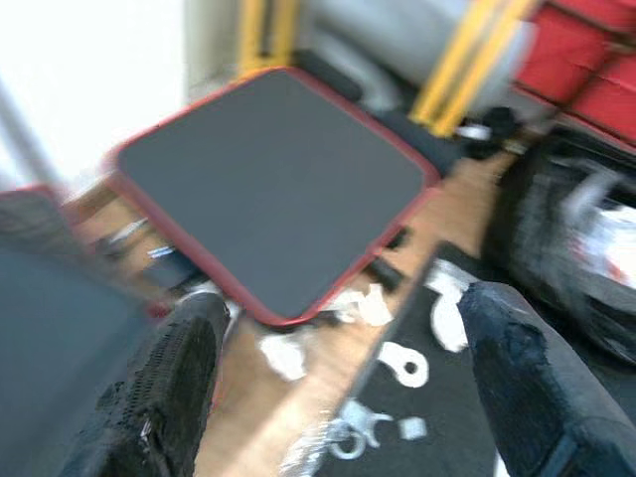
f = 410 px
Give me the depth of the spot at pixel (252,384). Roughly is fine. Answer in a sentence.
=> From the viewpoint of this photo, the spot at pixel (252,384) is 31 in away.
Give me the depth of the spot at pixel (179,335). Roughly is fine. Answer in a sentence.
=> From the viewpoint of this photo, the spot at pixel (179,335) is 3 in away.
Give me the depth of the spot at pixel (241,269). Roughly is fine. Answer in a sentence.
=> From the viewpoint of this photo, the spot at pixel (241,269) is 15 in away.
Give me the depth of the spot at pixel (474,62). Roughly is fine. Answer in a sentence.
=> From the viewpoint of this photo, the spot at pixel (474,62) is 40 in away.
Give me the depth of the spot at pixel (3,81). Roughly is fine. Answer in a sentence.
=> From the viewpoint of this photo, the spot at pixel (3,81) is 23 in away.
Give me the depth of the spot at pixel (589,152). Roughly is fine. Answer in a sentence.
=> From the viewpoint of this photo, the spot at pixel (589,152) is 38 in away.
